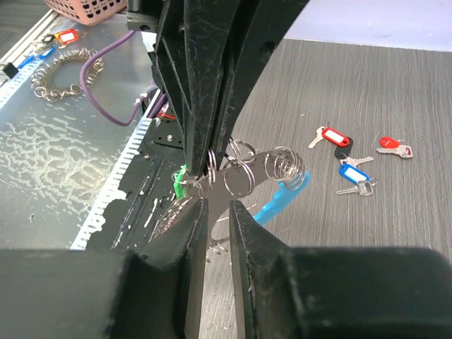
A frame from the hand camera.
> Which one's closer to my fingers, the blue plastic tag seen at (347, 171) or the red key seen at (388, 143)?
the blue plastic tag
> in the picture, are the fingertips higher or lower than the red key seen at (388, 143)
lower
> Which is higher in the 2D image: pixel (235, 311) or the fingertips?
the fingertips
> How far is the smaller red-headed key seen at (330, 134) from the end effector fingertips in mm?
383 millimeters
